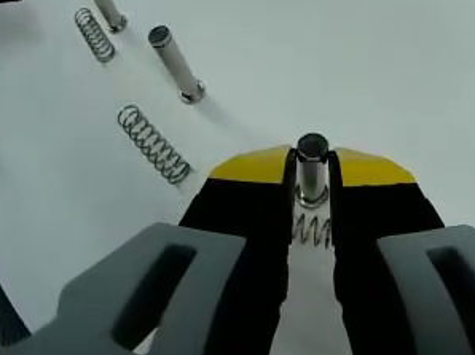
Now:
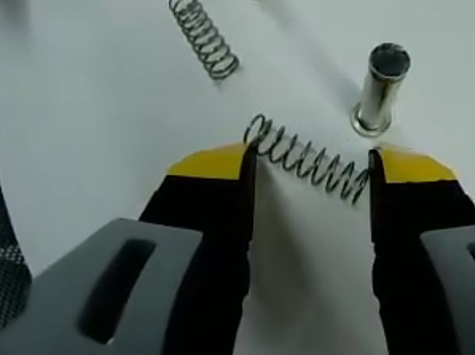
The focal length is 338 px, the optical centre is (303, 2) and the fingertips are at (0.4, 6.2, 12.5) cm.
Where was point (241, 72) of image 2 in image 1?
[193, 174]
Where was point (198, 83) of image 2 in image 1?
[157, 187]
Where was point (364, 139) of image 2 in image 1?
[308, 209]
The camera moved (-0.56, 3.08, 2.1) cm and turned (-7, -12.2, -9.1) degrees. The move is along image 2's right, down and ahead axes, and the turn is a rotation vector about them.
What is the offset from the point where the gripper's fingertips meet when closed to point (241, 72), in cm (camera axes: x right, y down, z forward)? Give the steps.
Same point in image 1: (193, 174)
Lens distortion: too large to triangulate
Depth ≈ 15.5 cm
Right of the camera = (x - centre x) * depth / focal length = (241 - 303) * 15.5 / 338 = -2.8 cm
Down from the camera = (y - centre y) * depth / focal length = (72 - 2) * 15.5 / 338 = 3.2 cm
Offset = (right, down, depth) - fingertips = (-2.8, 3.2, 15.5) - (0.4, 6.2, 12.5) = (-3.2, -3.0, 3.0) cm
Is that point where the fingertips would close? no
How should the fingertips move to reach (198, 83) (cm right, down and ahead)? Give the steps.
Same point in image 1: (157, 187)
Lens distortion: too large to triangulate
Depth ≈ 15.2 cm
Right of the camera ≈ -5.0 cm
Down from the camera ≈ 3.9 cm
Offset = (right, down, depth) - fingertips = (-5.0, 3.9, 15.2) - (0.4, 6.2, 12.5) = (-5.4, -2.3, 2.7) cm
Is that point where the fingertips would close? no
